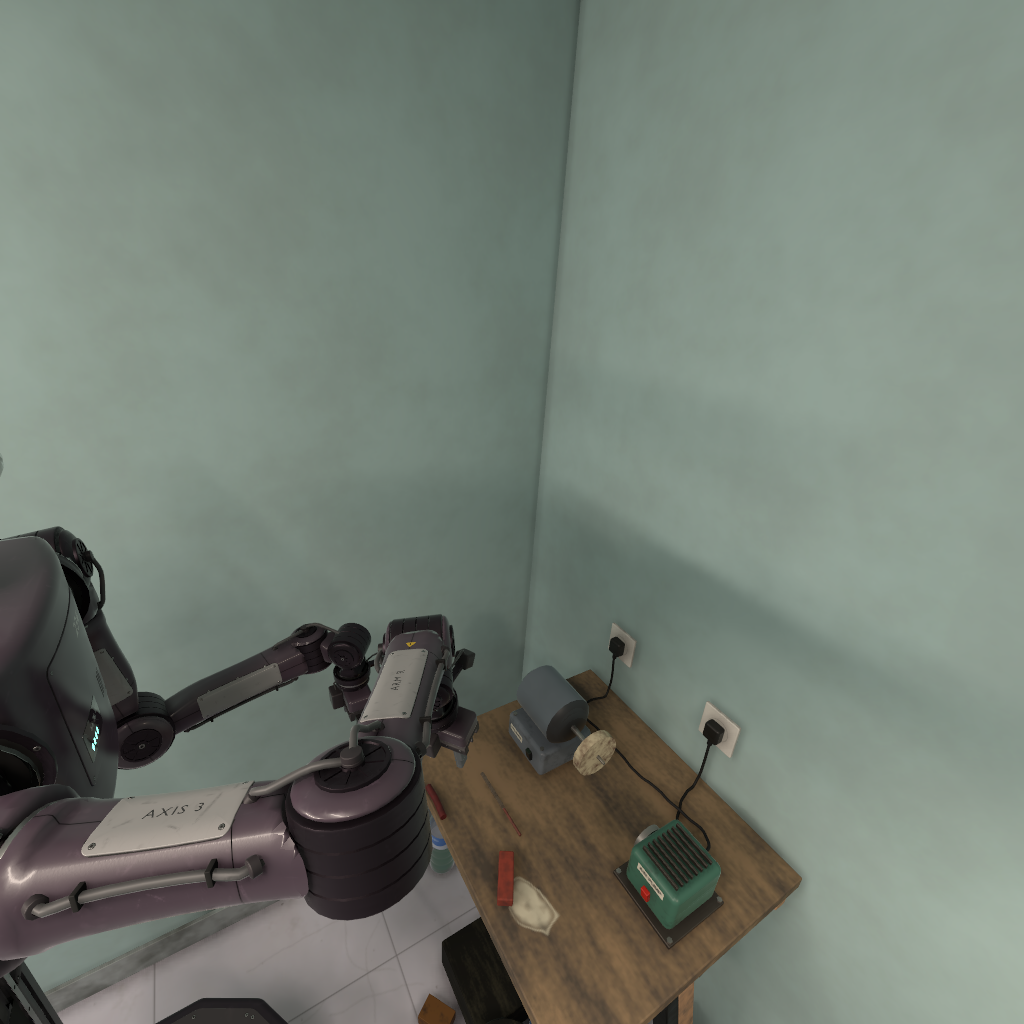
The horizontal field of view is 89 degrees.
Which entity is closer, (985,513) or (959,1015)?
(985,513)

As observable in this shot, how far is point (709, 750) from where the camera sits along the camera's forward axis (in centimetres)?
113.3

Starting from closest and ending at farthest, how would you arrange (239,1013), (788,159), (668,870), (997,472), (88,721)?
(88,721), (997,472), (788,159), (668,870), (239,1013)

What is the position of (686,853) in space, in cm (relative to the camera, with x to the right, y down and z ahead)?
(30.5, 59.7, 90.9)

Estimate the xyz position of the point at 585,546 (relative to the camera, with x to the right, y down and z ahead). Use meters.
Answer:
(0.196, 0.092, 1.388)

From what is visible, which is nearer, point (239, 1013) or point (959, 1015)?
point (959, 1015)

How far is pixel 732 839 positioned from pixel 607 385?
38.87 inches

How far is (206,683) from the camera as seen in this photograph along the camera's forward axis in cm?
87.4

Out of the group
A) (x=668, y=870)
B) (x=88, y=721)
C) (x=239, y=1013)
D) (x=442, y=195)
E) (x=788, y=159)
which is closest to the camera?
(x=88, y=721)

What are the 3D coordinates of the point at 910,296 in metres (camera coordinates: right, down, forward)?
(0.523, -0.283, 0.682)

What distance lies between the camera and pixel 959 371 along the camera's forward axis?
0.652 meters

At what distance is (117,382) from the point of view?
3.031 ft

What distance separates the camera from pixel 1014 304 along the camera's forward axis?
1.966ft

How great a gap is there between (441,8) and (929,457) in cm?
112.4

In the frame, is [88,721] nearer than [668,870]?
Yes

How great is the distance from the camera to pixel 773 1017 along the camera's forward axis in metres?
1.111

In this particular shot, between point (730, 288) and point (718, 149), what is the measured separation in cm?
22.6

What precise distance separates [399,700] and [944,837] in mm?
845

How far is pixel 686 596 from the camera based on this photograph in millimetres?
1111

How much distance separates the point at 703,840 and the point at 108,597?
4.238 feet

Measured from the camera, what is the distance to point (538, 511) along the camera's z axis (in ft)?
5.112

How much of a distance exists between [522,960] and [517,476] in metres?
1.043

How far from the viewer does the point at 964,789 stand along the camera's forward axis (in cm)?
72.9
